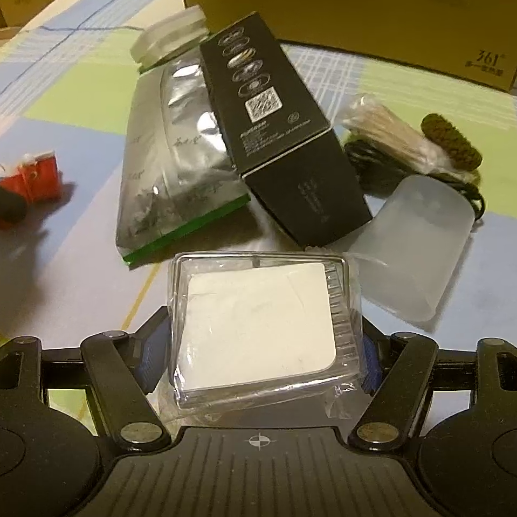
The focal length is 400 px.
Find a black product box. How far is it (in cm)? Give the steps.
Position in the image: (279, 137)
Edge pixels: (233, 161), (321, 110)
Apparent size = sqrt((321 - 233)^2 + (161 - 110)^2) = 102 px
Real size ≈ 4.3 cm
Distance from the camera = focal length * real size / apparent size = 400 * 4.3 / 102 = 16.9 cm
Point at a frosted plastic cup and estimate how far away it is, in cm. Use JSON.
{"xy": [408, 252], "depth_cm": 19.4}
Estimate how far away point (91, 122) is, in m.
0.312
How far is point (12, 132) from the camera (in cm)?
31.5
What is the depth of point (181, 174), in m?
0.213
